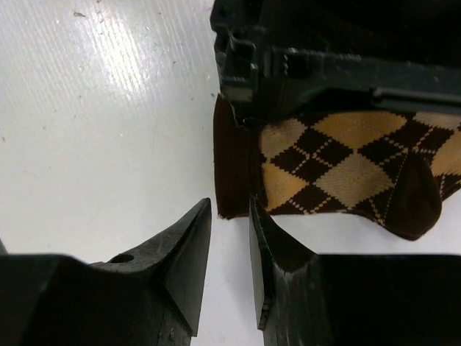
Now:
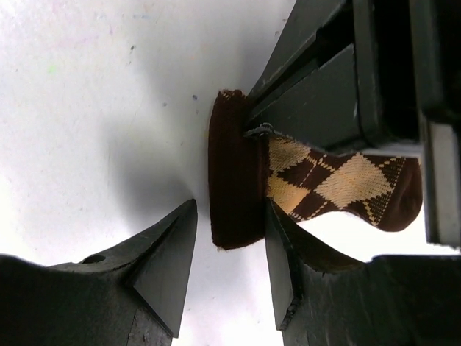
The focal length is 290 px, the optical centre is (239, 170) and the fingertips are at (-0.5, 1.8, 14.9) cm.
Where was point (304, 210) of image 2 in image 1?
[305, 202]
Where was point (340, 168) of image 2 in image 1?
[338, 164]
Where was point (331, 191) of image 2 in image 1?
[334, 188]
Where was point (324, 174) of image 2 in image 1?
[322, 169]
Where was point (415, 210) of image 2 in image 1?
[428, 209]
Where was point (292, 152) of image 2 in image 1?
[280, 141]
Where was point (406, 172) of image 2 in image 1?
[409, 169]
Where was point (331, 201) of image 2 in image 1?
[335, 198]
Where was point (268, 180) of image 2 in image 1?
[262, 165]
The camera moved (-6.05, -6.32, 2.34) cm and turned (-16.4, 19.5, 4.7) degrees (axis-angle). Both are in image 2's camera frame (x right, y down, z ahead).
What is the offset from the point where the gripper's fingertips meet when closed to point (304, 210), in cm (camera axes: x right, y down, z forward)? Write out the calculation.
In image 1: (305, 202)
Lens distortion: small
Without the rotation = (305, 202) rotated by (16.4, -19.5, -4.7) degrees = (204, 116)
Disparity in x = 204 - 304 = -100 px
Pixels from centre = 204 - 239 = -35 px
Depth = (focal length * move right - pixels from centre * move ahead) / disparity = (290 * (-6.05) - (-35) * 2.34) / (-100) = (-1754.5 - (-81.9)) / (-100) = -1672.6 / (-100) = 16.7 cm
Right of the camera = (x - centre x) * depth / focal length = (304 - 239) * 16.7 / 290 = 3.7 cm
Down from the camera = (y - centre y) * depth / focal length = (210 - 170) * 16.7 / 290 = 2.3 cm
Offset = (right, down, depth) - fingertips = (3.7, 2.3, 16.7) - (-0.5, 1.8, 14.9) = (4.2, 0.5, 1.8) cm
Would the fingertips close on that exact spot? maybe
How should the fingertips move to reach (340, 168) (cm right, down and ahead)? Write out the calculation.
In image 1: (338, 164)
Lens distortion: small
Without the rotation = (338, 164) rotated by (16.4, -19.5, -4.7) degrees = (233, 76)
Disparity in x = 233 - 340 = -107 px
Pixels from centre = 233 - 239 = -6 px
Depth = (focal length * move right - pixels from centre * move ahead) / disparity = (290 * (-6.05) - (-6) * 2.34) / (-107) = (-1754.5 - (-14.04)) / (-107) = -1740.46 / (-107) = 16.3 cm
Right of the camera = (x - centre x) * depth / focal length = (340 - 239) * 16.3 / 290 = 5.7 cm
Down from the camera = (y - centre y) * depth / focal length = (168 - 170) * 16.3 / 290 = -0.1 cm
Offset = (right, down, depth) - fingertips = (5.7, -0.1, 16.3) - (-0.5, 1.8, 14.9) = (6.2, -1.9, 1.4) cm
Would the fingertips close on that exact spot? no
